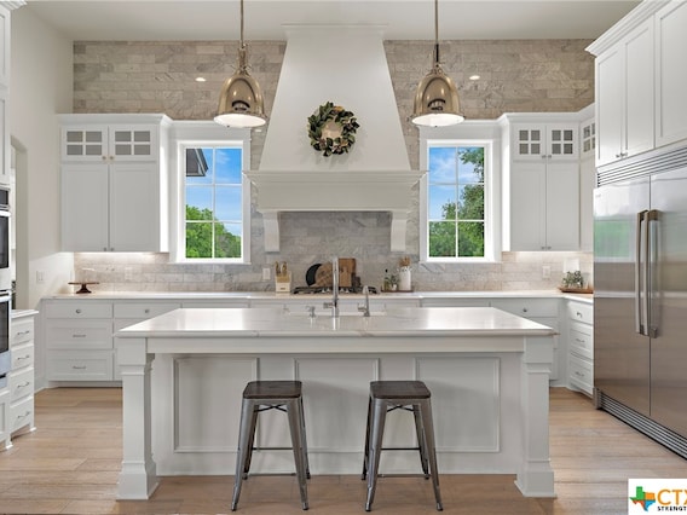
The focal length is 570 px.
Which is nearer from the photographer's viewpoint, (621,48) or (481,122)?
(621,48)

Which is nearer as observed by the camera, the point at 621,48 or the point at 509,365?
the point at 509,365

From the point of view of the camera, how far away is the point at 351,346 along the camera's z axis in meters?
2.91

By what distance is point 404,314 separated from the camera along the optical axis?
354 centimetres

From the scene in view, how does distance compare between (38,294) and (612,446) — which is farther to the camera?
(38,294)

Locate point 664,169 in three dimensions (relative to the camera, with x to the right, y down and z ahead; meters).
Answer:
(2.06, -0.56, 3.63)

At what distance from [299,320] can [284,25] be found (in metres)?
3.20

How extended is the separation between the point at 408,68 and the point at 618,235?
2.87 m

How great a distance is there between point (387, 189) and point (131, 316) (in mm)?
2643

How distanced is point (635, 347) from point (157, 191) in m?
4.38

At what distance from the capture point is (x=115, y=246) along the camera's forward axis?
5637 millimetres

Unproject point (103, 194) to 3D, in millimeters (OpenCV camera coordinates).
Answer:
(-2366, -626, 5626)

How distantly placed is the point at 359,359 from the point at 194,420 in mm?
989

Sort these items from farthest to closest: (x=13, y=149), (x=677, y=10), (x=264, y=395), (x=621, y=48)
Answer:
(x=13, y=149) > (x=621, y=48) > (x=677, y=10) > (x=264, y=395)

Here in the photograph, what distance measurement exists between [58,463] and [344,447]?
176 cm

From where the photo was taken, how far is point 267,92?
5.90 m

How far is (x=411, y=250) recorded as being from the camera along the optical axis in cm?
590

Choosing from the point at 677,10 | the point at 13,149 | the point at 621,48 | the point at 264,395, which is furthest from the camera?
the point at 13,149

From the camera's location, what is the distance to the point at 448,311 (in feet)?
12.2

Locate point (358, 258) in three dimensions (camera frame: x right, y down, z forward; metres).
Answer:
(0.16, 0.01, 5.85)

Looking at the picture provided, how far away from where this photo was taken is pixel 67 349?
5.31 m

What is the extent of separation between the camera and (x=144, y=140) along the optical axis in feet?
18.4

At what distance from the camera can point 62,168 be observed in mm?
5630
